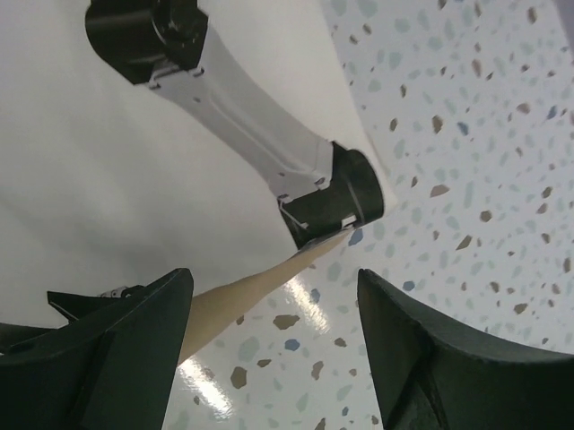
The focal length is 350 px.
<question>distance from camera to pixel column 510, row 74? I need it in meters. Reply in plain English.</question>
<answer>It's 0.419 meters away.</answer>
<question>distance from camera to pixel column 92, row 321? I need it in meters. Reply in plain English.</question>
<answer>It's 0.088 meters away.</answer>
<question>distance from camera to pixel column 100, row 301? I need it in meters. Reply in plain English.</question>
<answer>It's 0.176 meters away.</answer>
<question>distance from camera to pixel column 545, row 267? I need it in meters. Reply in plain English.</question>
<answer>It's 0.465 meters away.</answer>
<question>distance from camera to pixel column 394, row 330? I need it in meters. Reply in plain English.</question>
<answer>It's 0.098 meters away.</answer>
